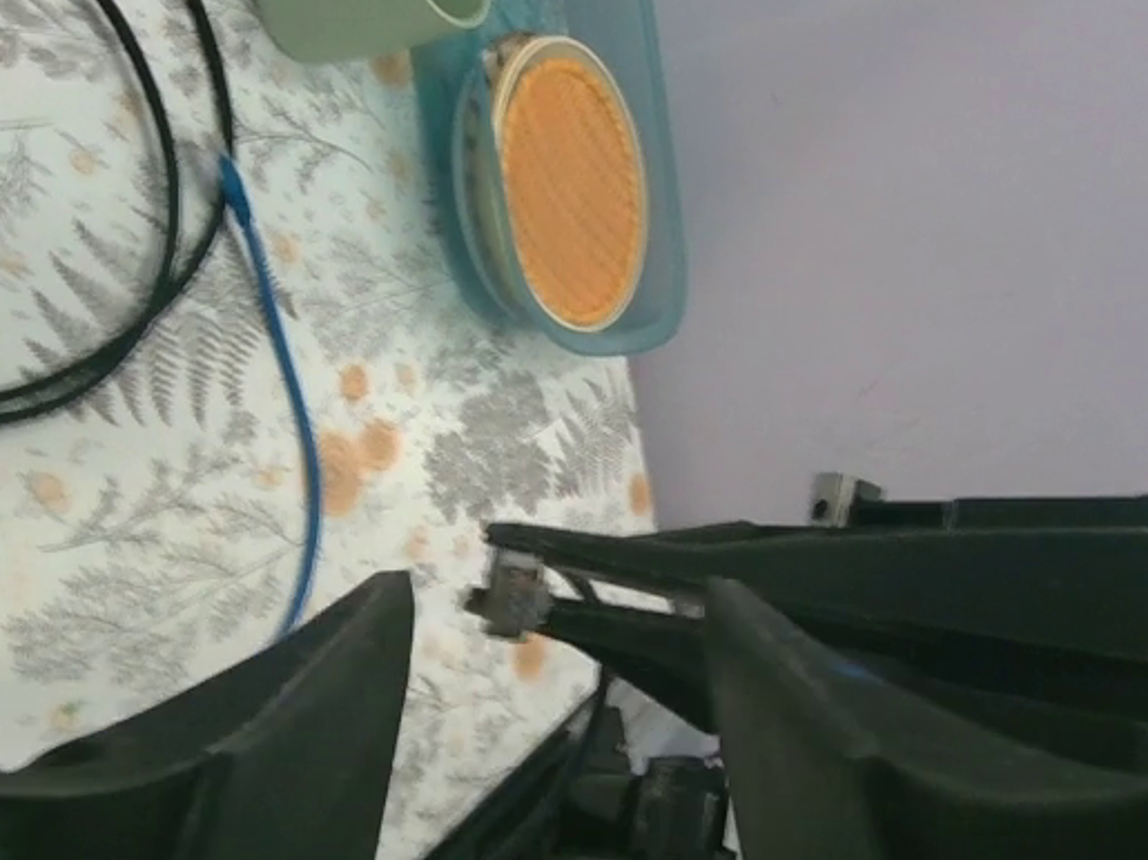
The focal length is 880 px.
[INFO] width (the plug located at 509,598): 1.3 centimeters
